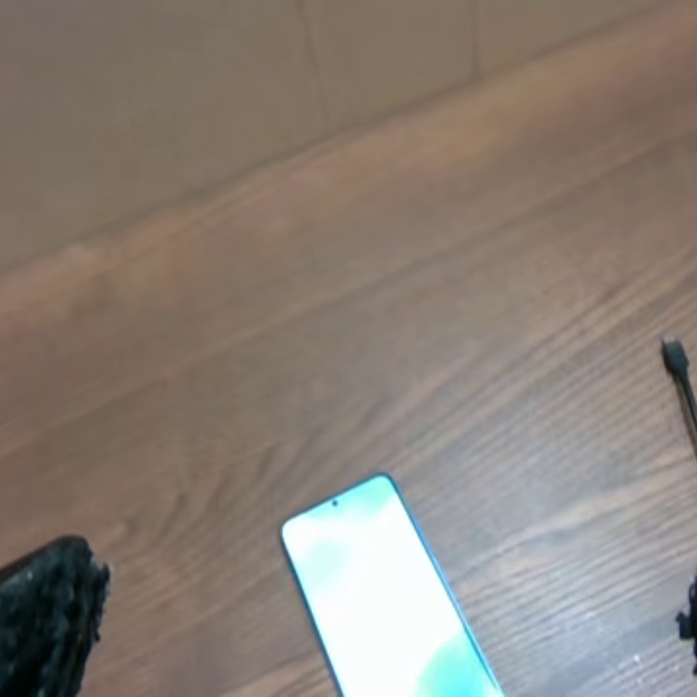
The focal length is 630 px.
1. Move the end effector until it points at the phone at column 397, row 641 — how far in each direction, sideways and vertical? In centimetres, please. Roughly is fine. Say it as you would aloud.
zero centimetres to the left, twenty-two centimetres down
2. How far in front of the end effector tip, along its axis, is the phone? In centimetres, please. Roughly is fine. Say it as you would aloud.
sixteen centimetres
